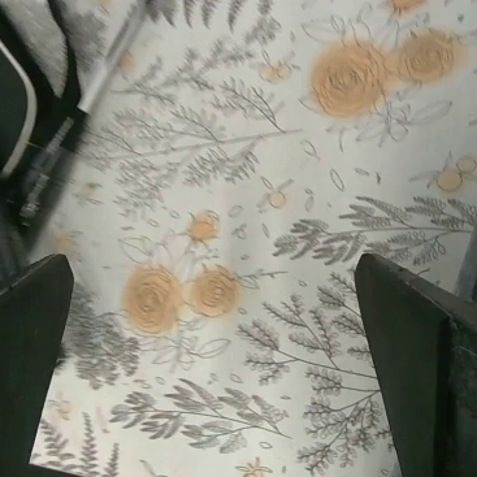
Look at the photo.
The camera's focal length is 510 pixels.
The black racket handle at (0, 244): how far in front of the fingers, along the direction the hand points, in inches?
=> 3.9 inches
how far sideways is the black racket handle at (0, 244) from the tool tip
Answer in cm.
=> 12.9 centimeters left
